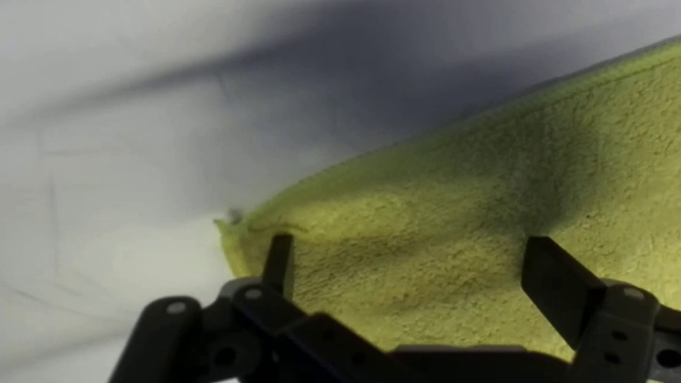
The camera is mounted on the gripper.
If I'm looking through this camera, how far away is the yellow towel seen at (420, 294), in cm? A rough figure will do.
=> Somewhere near 17 cm.
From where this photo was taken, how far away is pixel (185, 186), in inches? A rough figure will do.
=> Around 6 in.
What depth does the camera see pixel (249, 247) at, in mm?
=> The depth is 160 mm.
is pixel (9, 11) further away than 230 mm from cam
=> No.
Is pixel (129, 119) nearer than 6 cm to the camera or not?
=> No.
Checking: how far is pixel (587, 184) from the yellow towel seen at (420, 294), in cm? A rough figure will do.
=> I'd say 7 cm.
